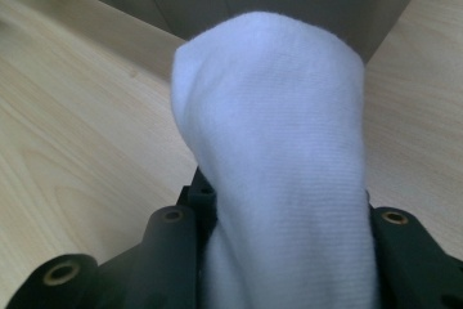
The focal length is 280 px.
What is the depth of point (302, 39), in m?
0.07
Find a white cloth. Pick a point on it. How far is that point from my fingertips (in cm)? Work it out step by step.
Where the fingertips would meet: at (263, 170), depth: about 11.2 cm
White cloth: at (266, 83), depth: about 7.0 cm
Ahead = object depth - fingertip depth = 7.0 - 11.2 = -4.2 cm
Right of the fingertips: about -0.2 cm
Down from the fingertips: about -2.4 cm
Total distance = sqrt(ahead^2 + right^2 + down^2) = sqrt((-4.2)^2 + (-0.2)^2 + (-2.4)^2) = 4.8 cm
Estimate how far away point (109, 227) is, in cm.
14.2
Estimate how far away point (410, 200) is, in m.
0.12
